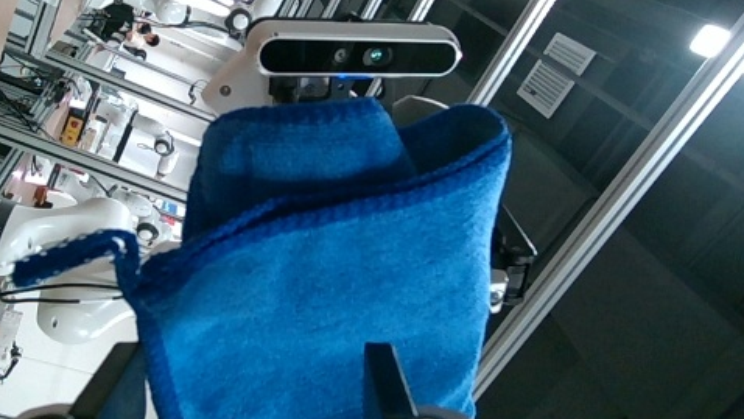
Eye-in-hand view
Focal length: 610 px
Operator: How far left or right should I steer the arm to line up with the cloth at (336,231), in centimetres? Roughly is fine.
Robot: 2 centimetres to the right.
